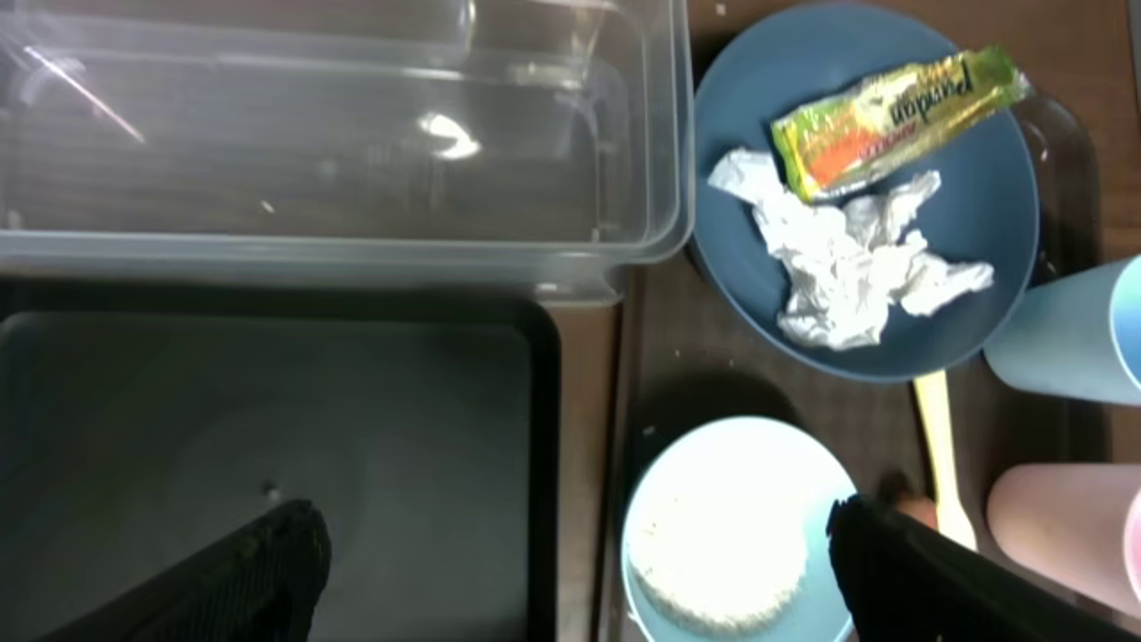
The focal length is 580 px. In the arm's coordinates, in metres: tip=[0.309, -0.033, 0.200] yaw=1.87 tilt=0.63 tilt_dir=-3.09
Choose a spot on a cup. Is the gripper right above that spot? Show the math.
Cup: at (1063, 350)
Spot straight below the gripper: (500, 448)
Gap right in the image ~ 0.276 m
Gap up in the image ~ 0.051 m
Image right, in the arm's axes = (cos(yaw), sin(yaw)) = (cos(1.87), sin(1.87)) = (-0.295, 0.956)
Image up, in the arm's axes = (-sin(yaw), cos(yaw)) = (-0.956, -0.295)
Move = gap right * image right + gap up * image up = 0.276 * (-0.295, 0.956) + 0.051 * (-0.956, -0.295) = (-0.130, 0.249) m
New position = tip + move = (0.309, -0.033) + (-0.130, 0.249) = (0.179, 0.216) m
Distance to move = sqrt((-0.130)**2 + 0.249**2) = 0.281 m
Lined up (within 0.02 m)? 0.281 >= 0.02, so no
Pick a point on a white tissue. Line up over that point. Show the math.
White tissue: at (858, 273)
Spot straight below the gripper: (500, 448)
Gap right in the image ~ 0.182 m
Gap up in the image ~ 0.091 m
Image right, in the arm's axes = (cos(yaw), sin(yaw)) = (cos(1.87), sin(1.87)) = (-0.295, 0.956)
Image up, in the arm's axes = (-sin(yaw), cos(yaw)) = (-0.956, -0.295)
Move = gap right * image right + gap up * image up = 0.182 * (-0.295, 0.956) + 0.091 * (-0.956, -0.295) = (-0.141, 0.147) m
New position = tip + move = (0.309, -0.033) + (-0.141, 0.147) = (0.168, 0.114) m
Distance to move = sqrt((-0.141)**2 + 0.147**2) = 0.204 m
Lined up to begin with (within 0.02 m)? 0.204 >= 0.02, so no
